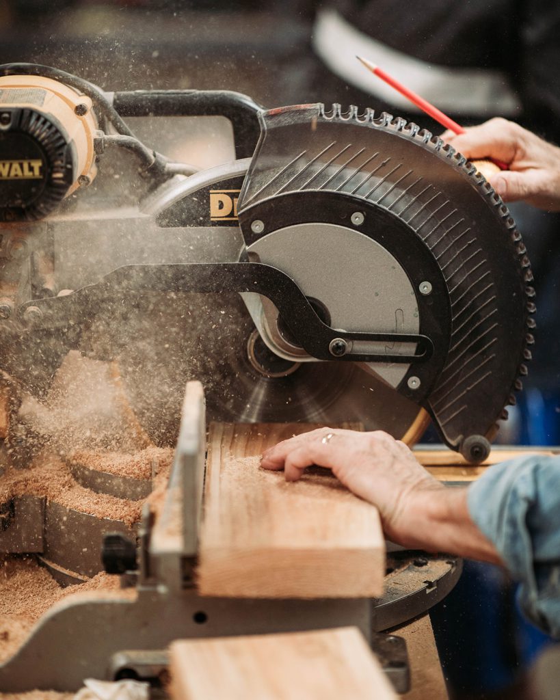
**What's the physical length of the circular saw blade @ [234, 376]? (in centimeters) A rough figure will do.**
29 centimetres

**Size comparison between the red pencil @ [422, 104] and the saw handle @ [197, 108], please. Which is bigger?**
the red pencil

